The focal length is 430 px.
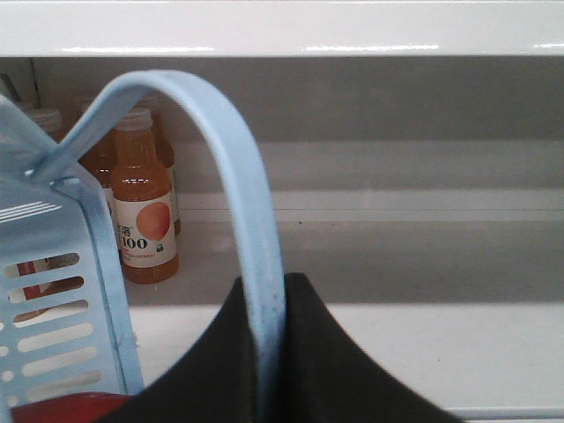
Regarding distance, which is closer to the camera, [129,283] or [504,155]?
[129,283]

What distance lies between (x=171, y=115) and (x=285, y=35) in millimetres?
397

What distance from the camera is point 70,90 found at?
61.5 centimetres

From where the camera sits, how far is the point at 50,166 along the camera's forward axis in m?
0.201

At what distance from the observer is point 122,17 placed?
0.222 m

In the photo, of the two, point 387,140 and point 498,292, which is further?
point 387,140

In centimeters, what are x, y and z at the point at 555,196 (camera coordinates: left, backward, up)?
(-41.8, -63.6, -0.7)

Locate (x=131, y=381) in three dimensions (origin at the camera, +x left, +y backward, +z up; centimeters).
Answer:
(9.9, -31.7, -13.7)

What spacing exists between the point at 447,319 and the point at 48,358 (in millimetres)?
367

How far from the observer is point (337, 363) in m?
0.078

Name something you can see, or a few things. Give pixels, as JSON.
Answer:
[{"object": "basket", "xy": [54, 291]}]

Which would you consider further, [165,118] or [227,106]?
[165,118]

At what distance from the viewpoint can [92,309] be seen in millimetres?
290

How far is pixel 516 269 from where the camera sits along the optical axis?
542mm

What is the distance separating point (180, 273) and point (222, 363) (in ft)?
1.512

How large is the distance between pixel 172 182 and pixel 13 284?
31.4 centimetres

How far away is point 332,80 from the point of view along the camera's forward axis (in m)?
0.583

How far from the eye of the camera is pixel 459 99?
58.8cm
